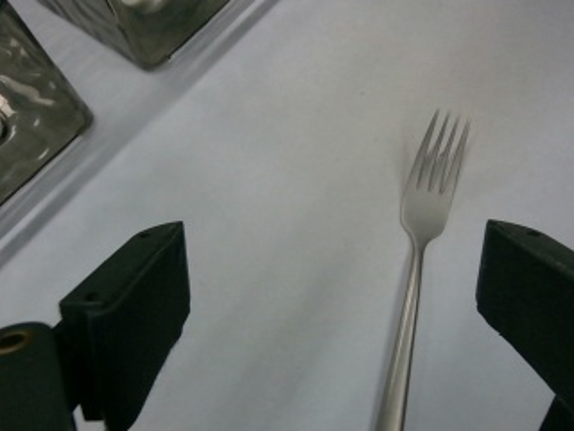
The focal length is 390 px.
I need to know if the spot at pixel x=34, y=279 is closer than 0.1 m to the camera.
nope
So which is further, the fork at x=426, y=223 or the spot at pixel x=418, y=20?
the spot at pixel x=418, y=20
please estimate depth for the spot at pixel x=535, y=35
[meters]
0.234 m
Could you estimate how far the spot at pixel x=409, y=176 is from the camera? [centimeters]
20.2 cm
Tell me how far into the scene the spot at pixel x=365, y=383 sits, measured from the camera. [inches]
6.6 in
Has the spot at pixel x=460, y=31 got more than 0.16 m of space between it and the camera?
yep
